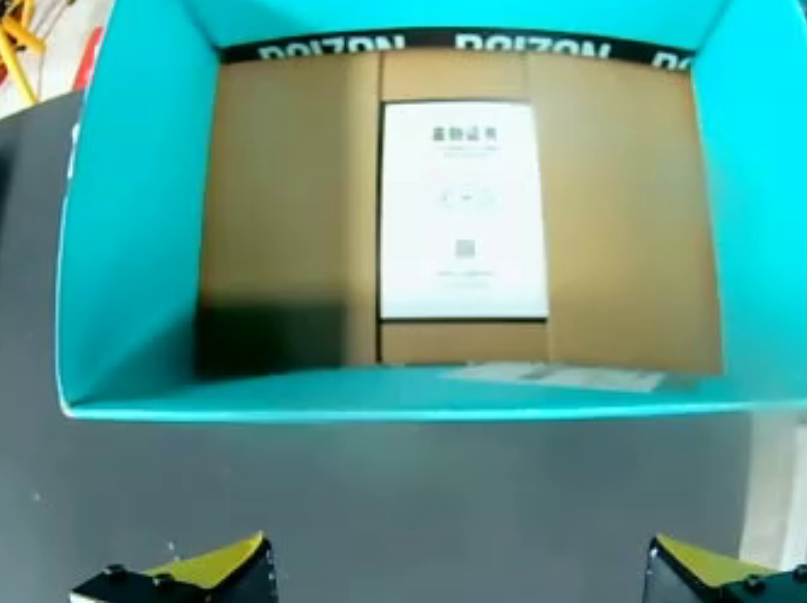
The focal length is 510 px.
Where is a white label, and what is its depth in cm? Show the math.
Location: (464, 207)
Opposite edges: (381, 210), (541, 210)
Apparent size = 541 - 381 = 160 px
Real size ≈ 11.3 cm
Distance = focal length · real size / apparent size = 510 · 11.3 / 160 = 36.0 cm
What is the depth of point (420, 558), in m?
0.35
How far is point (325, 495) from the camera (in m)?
0.35
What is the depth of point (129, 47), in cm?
21.4
